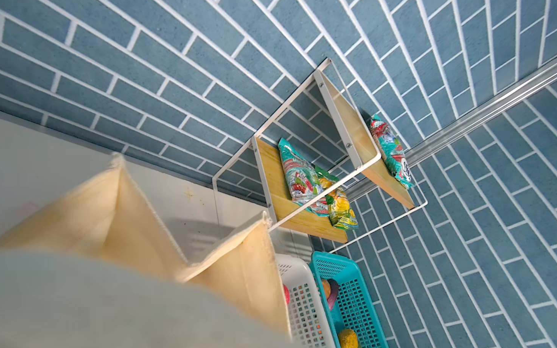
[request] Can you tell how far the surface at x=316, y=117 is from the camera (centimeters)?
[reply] 59
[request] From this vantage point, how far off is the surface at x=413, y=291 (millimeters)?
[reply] 678
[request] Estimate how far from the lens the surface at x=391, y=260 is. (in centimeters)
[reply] 74
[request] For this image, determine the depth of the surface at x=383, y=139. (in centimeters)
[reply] 56
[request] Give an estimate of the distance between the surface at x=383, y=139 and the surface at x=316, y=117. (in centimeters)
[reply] 15
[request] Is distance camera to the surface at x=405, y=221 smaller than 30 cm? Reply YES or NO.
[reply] NO
